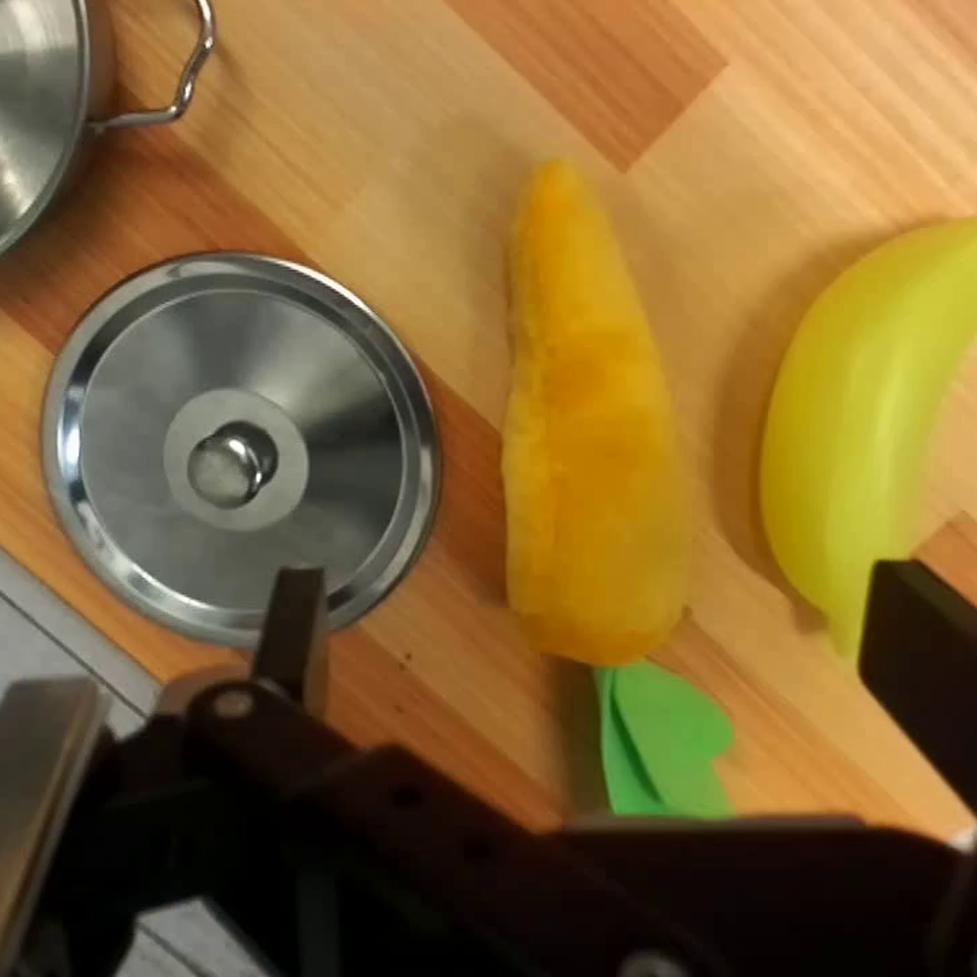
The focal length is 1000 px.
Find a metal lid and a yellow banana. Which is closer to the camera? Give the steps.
Metal lid: pixel (242, 432), depth ≈ 24.0 cm
Yellow banana: pixel (898, 314), depth ≈ 19.4 cm
Compare the depths: 19.4 < 24.0
Closer: yellow banana
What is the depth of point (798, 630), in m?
0.242
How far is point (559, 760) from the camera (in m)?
0.260
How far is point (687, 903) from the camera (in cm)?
8.3
